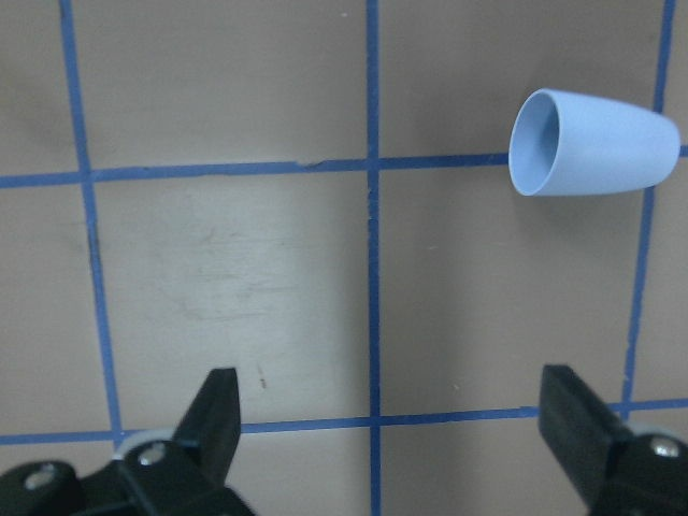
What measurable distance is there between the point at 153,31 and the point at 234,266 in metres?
0.197

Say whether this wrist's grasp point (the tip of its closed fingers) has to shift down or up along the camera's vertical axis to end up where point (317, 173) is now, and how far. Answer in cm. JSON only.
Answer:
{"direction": "up", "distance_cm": 10.8}

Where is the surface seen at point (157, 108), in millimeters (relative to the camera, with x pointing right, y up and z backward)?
(-158, 120, -406)

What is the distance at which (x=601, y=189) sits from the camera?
37.7 cm

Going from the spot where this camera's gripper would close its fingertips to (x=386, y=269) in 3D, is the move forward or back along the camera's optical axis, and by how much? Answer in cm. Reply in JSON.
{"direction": "forward", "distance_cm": 28.2}

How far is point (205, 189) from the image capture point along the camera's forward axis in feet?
1.382

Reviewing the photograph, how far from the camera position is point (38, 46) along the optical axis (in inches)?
15.49

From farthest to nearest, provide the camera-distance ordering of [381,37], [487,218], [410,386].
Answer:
[410,386] > [487,218] > [381,37]

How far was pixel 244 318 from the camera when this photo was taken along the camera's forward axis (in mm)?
446

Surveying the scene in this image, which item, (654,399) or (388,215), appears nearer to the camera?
(388,215)

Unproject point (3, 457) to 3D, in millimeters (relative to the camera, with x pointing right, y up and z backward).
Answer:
(-326, -188, -467)

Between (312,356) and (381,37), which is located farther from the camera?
(312,356)

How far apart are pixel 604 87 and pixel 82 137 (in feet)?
1.417

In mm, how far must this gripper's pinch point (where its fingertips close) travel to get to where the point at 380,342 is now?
299

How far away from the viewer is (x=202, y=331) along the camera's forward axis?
44.7cm

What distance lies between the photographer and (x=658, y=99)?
42.0cm

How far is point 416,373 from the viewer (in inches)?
18.23

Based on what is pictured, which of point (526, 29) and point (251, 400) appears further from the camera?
point (251, 400)

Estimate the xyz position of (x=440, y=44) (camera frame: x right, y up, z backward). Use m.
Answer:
(0.070, 0.170, -0.404)

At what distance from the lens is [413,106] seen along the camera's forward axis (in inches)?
16.27

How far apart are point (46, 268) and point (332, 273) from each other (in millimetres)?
245

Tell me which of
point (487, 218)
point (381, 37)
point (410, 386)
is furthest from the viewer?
point (410, 386)

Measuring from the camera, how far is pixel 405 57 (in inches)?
15.94

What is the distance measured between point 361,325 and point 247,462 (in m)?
0.174

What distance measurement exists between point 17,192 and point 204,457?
15.88 inches

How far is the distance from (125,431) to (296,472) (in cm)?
16.4

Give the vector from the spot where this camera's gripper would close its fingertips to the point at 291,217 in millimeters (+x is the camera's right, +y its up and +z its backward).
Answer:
(-63, 72, -270)
